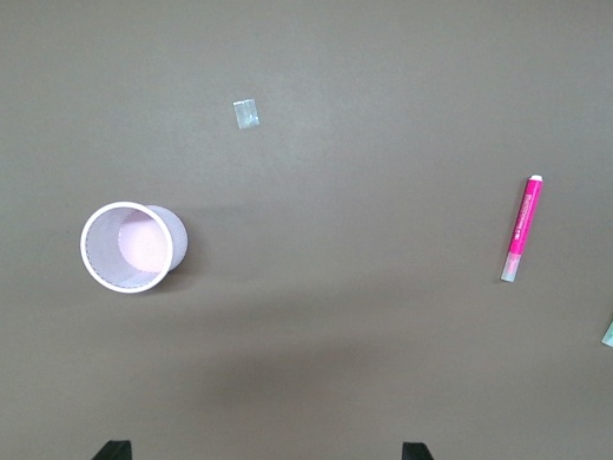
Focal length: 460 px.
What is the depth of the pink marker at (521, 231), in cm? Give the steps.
Real span ≈ 13.1 cm
Edge pixels: (507, 281), (537, 176)
Span in pixels = √((537 − 507)² + (281 − 176)²) = 109 px
Depth = focal length × real span / span in pixels = 460 × 13.1 / 109 = 55.3 cm
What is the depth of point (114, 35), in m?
0.499
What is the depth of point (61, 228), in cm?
53.4
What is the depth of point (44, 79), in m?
0.503
